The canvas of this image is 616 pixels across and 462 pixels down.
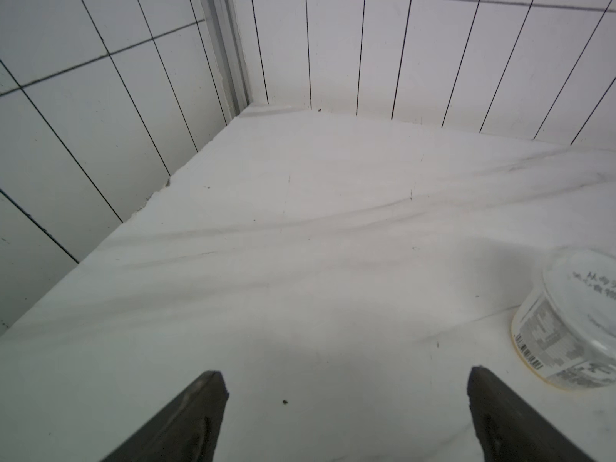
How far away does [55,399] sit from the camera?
0.161 meters

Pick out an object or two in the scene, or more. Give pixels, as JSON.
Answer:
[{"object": "small clear jar", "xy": [596, 320]}]

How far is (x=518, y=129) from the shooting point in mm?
335

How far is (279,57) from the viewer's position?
1.327 feet

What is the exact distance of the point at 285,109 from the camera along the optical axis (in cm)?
40.7

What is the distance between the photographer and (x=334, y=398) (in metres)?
0.146

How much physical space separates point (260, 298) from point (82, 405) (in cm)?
10.5

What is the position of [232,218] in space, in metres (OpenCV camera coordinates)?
(-0.067, -0.011, 0.248)

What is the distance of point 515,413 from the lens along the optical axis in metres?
0.063

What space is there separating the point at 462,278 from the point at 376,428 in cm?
11.8

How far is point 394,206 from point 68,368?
10.11 inches

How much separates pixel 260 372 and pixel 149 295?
0.101 m

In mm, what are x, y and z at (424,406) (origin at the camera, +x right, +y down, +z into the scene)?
(66, 93, 139)

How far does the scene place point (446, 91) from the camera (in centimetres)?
34.1

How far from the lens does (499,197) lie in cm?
24.5

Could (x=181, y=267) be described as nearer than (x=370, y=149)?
Yes

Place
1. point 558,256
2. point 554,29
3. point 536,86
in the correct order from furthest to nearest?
point 536,86, point 554,29, point 558,256

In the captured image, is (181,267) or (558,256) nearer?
(558,256)
